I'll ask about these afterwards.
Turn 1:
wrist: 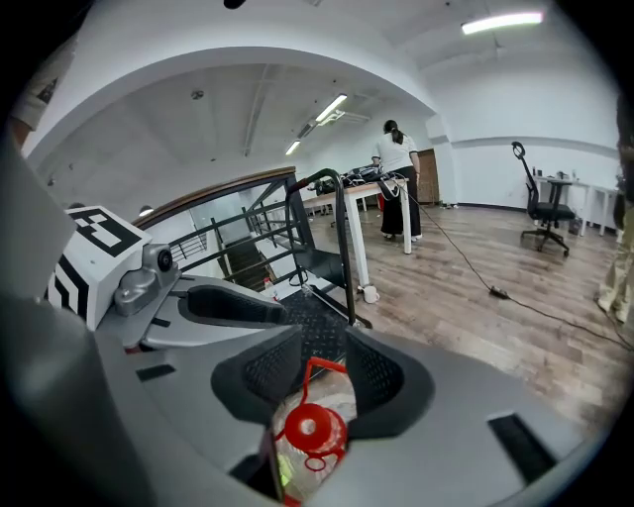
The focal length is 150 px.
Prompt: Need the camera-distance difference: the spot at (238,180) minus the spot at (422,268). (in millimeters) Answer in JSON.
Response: {"result_mm": -349}

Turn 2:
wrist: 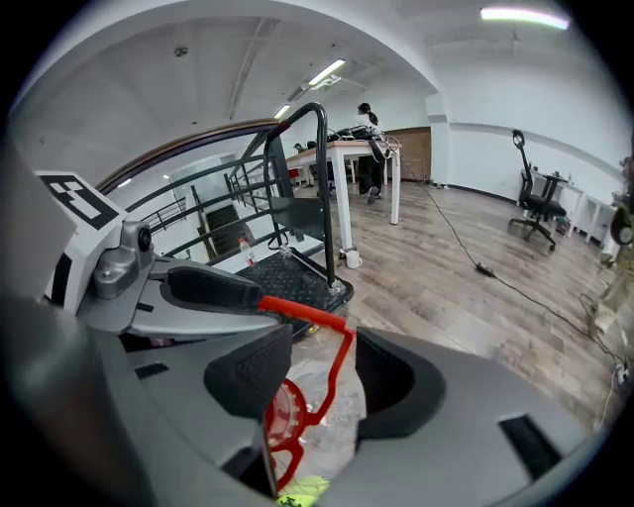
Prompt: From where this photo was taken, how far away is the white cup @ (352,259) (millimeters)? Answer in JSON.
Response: {"result_mm": 955}

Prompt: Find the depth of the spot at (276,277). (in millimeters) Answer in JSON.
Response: {"result_mm": 749}

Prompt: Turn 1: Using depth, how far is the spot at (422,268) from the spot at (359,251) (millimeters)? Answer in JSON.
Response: {"result_mm": 668}

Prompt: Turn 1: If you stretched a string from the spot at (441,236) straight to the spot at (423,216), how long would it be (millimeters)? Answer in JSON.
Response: {"result_mm": 1182}

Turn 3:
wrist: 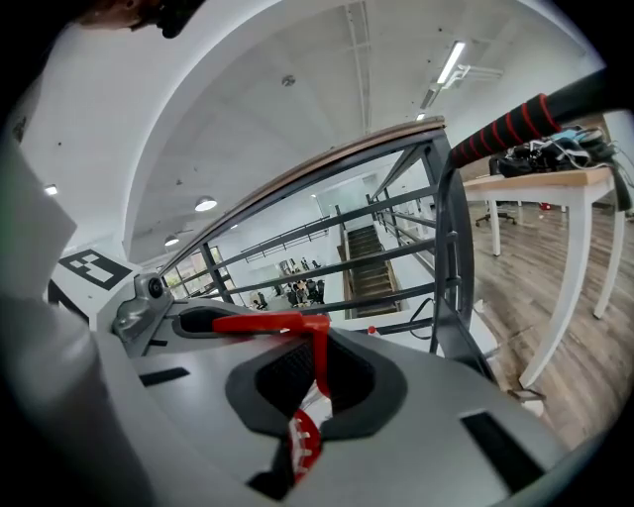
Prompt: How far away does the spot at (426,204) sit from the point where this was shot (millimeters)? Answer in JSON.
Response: {"result_mm": 1017}

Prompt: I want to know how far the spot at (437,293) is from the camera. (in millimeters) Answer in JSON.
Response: {"result_mm": 312}

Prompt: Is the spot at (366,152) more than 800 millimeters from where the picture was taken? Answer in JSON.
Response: {"result": false}

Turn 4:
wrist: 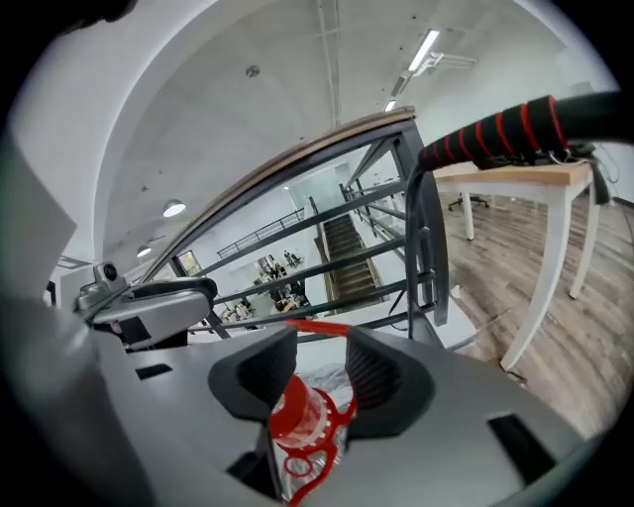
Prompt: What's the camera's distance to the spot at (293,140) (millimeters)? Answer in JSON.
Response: {"result_mm": 4843}

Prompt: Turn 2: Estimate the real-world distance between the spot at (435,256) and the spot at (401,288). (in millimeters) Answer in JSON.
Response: {"result_mm": 439}

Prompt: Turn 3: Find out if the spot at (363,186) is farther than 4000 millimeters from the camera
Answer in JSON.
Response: {"result": true}

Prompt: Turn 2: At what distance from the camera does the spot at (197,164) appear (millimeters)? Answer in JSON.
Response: {"result_mm": 4716}

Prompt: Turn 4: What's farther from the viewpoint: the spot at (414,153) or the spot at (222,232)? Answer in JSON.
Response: {"result": "spot at (222,232)"}

